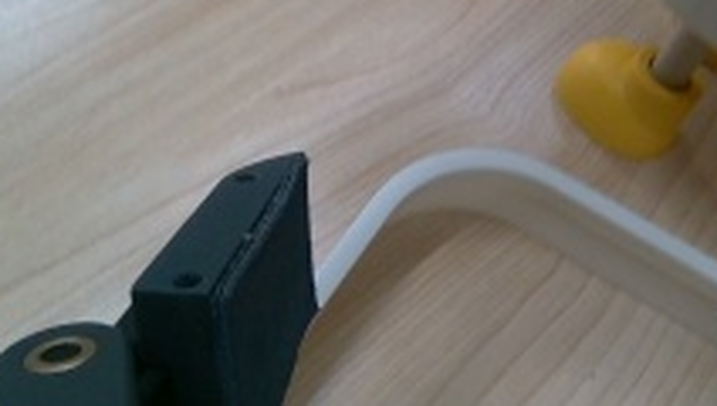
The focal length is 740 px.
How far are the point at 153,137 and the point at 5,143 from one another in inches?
1.49

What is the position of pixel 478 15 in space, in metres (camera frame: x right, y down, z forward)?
(0.044, -0.069, 0.263)

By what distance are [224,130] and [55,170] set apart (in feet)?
0.15

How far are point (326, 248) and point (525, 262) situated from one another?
5.9 cm

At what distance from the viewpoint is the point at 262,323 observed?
0.08 m

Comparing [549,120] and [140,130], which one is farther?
[549,120]

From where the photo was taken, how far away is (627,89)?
0.745 ft

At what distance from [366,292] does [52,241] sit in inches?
3.22

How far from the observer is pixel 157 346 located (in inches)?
2.95

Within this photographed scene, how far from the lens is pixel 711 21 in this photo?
6.53 inches

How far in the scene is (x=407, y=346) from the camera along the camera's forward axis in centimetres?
19.8

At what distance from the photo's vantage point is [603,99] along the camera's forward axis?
23.3cm

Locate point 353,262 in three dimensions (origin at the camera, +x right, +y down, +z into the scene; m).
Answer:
(-0.001, 0.016, 0.198)

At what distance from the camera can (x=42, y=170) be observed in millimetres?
210

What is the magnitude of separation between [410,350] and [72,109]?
0.12 meters

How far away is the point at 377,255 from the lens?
21.0 cm

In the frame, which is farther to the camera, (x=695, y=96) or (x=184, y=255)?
(x=695, y=96)

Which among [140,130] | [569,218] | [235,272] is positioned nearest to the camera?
[235,272]

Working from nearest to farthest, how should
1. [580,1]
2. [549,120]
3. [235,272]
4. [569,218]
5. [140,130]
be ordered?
[235,272], [569,218], [140,130], [549,120], [580,1]

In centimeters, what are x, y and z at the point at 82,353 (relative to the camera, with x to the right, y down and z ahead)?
(-2.5, 1.4, 7.2)

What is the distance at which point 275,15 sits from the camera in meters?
0.25

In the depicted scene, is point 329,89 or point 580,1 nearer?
point 329,89

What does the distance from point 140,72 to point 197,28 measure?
0.081 ft
